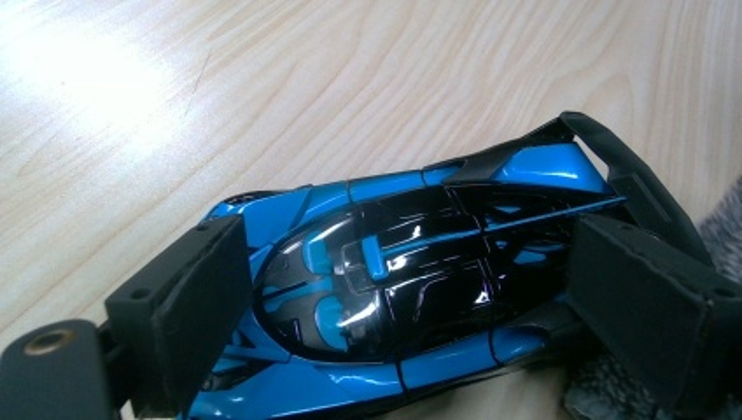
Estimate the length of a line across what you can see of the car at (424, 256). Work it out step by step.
Actual size ~ 6.3 cm
Edges: (403, 172), (457, 384)
Apparent size = sqrt((457 - 403)**2 + (384 - 172)**2) = 219 px
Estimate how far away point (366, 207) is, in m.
0.11
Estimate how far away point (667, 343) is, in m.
0.06
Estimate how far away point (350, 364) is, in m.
0.09
